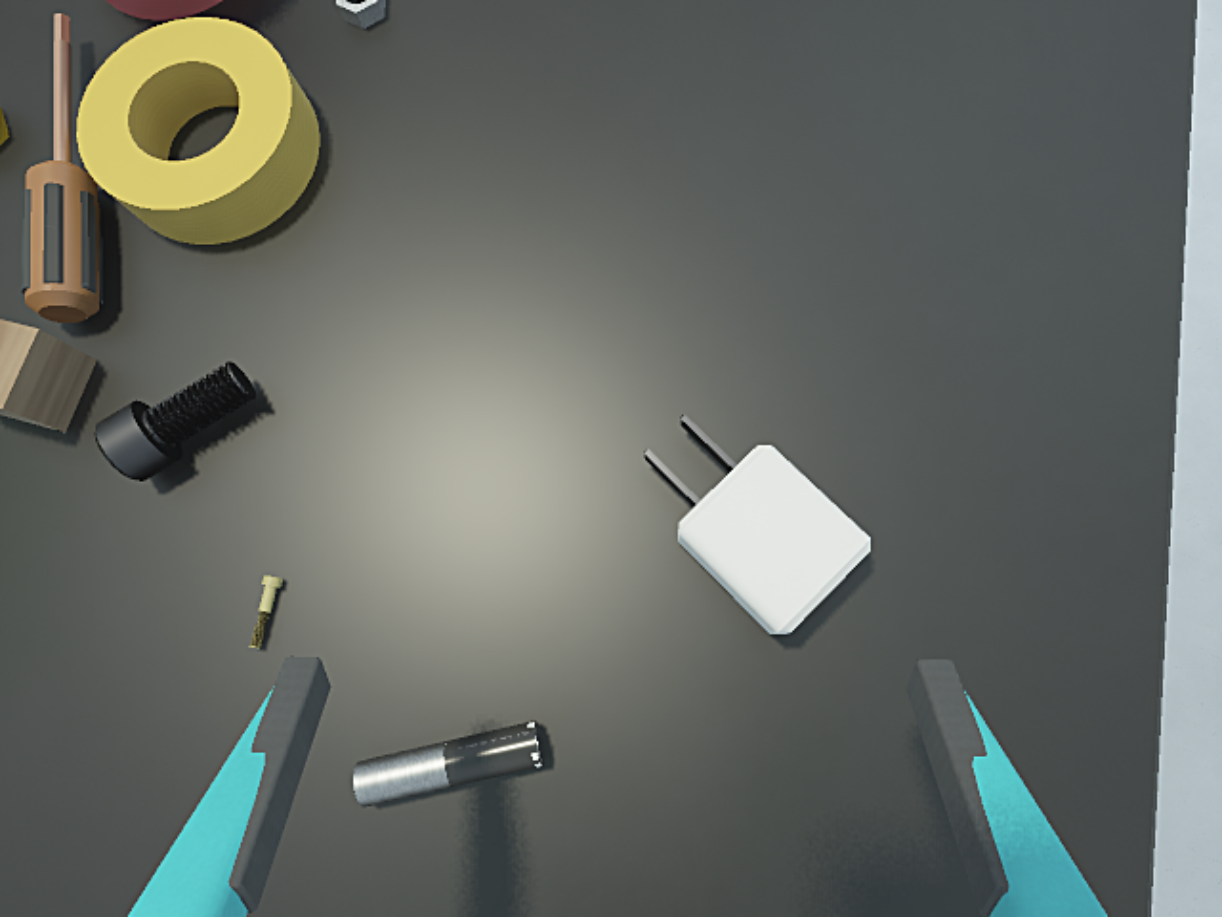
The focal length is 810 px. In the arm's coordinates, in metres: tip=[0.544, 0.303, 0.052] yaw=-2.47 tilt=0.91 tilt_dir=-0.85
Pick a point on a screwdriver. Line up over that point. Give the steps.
Screwdriver: at (62, 214)
Where the gripper would land if it went straight down: (632, 667)
Gap right in the picture ≈ -0.157 m
Gap up in the picture ≈ 0.119 m
Picture right, in the arm's axes = (cos(yaw), sin(yaw)) = (cos(-2.47), sin(-2.47)) = (-0.783, -0.622)
Picture up, in the arm's axes = (-sin(yaw), cos(yaw)) = (0.622, -0.783)
Move = gap right · picture right + gap up · picture up = -0.157 · (-0.783, -0.622) + 0.119 · (0.622, -0.783) = (0.197, 0.004) m
Goal = tip + move = (0.544, 0.303) + (0.197, 0.004) = (0.741, 0.307) m
Length of the move = √(0.197² + 0.004²) = 0.197 m
Lined up before the move (within 0.02 m)? 0.197 ≥ 0.02, so no
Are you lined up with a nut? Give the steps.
Nut: at (361, 12)
Where the gripper would land if it went straight down: (632, 667)
Gap right in the picture ≈ -0.082 m
Gap up in the picture ≈ 0.191 m
Picture right, in the arm's axes = (cos(yaw), sin(yaw)) = (cos(-2.47), sin(-2.47)) = (-0.783, -0.622)
Picture up, in the arm's axes = (-sin(yaw), cos(yaw)) = (0.622, -0.783)
Move = gap right · picture right + gap up · picture up = -0.082 · (-0.783, -0.622) + 0.191 · (0.622, -0.783) = (0.183, -0.099) m
Goal = tip + move = (0.544, 0.303) + (0.183, -0.099) = (0.727, 0.204) m
Length of the move = √(0.183² + (-0.099)²) = 0.208 m
Lined up (within 0.02 m)? 0.208 ≥ 0.02, so no
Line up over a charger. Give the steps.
Charger: at (766, 533)
Where the gripper would land if it went straight down: (632, 667)
Gap right in the picture ≈ 0.031 m
Gap up in the picture ≈ 0.030 m
Picture right, in the arm's axes = (cos(yaw), sin(yaw)) = (cos(-2.47), sin(-2.47)) = (-0.783, -0.622)
Picture up, in the arm's axes = (-sin(yaw), cos(yaw)) = (0.622, -0.783)
Move = gap right · picture right + gap up · picture up = 0.031 · (-0.783, -0.622) + 0.030 · (0.622, -0.783) = (-0.006, -0.043) m
Goal = tip + move = (0.544, 0.303) + (-0.006, -0.043) = (0.538, 0.260) m
Length of the move = √((-0.006)² + (-0.043)²) = 0.043 m
Lined up before the move (within 0.02 m)? 0.043 ≥ 0.02, so no
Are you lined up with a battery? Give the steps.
Battery: at (449, 763)
Where the gripper would land if it went straight down: (632, 667)
Gap right in the picture ≈ -0.042 m
Gap up in the picture ≈ -0.023 m
Picture right, in the arm's axes = (cos(yaw), sin(yaw)) = (cos(-2.47), sin(-2.47)) = (-0.783, -0.622)
Picture up, in the arm's axes = (-sin(yaw), cos(yaw)) = (0.622, -0.783)
Move = gap right · picture right + gap up · picture up = -0.042 · (-0.783, -0.622) + (-0.023) · (0.622, -0.783) = (0.019, 0.044) m
Goal = tip + move = (0.544, 0.303) + (0.019, 0.044) = (0.563, 0.347) m
Length of the move = √(0.019² + 0.044²) = 0.048 m
Lined up (within 0.02 m)? 0.048 ≥ 0.02, so no
